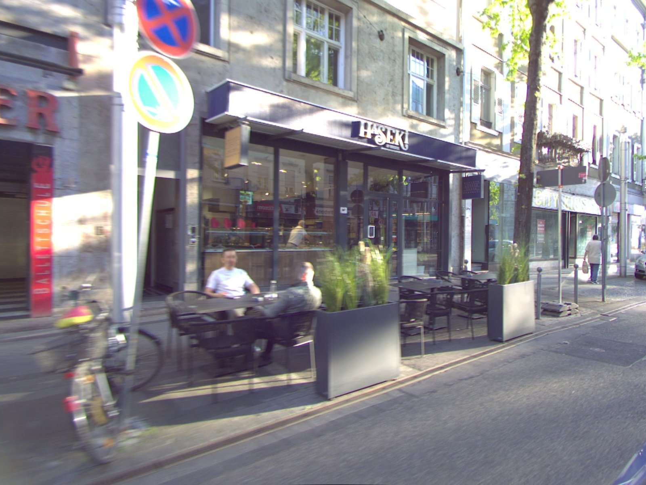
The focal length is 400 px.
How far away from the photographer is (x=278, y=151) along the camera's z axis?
31.3 ft

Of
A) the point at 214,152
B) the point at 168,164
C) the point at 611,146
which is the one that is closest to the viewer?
the point at 168,164

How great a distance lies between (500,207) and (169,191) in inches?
509

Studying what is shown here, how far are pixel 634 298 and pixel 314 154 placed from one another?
29.7 ft

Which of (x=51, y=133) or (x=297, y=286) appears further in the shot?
(x=51, y=133)

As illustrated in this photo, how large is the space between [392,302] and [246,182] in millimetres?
8630

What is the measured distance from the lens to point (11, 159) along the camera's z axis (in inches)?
318

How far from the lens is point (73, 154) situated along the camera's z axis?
6.90 metres

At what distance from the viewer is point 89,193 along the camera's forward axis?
50.1 ft

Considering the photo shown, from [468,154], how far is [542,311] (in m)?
5.58

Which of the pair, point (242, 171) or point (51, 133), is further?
point (242, 171)

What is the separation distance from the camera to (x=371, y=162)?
11.4 metres

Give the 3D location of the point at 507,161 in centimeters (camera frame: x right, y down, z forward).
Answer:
(714, -301, 1516)

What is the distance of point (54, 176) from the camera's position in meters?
6.79

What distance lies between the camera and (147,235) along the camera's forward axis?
34.8 ft

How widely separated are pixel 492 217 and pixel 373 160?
764 centimetres

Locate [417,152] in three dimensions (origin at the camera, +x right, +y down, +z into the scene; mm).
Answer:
(2565, -2338, 10698)

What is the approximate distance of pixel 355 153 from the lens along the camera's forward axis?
11.0 m

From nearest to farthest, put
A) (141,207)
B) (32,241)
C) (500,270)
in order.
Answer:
1. (500,270)
2. (32,241)
3. (141,207)

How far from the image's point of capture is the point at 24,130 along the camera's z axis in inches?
257

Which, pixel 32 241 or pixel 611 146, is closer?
pixel 32 241

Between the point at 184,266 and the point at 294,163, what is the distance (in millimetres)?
5037

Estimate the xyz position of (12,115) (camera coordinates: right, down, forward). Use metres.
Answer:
(-4.80, -1.90, 6.41)
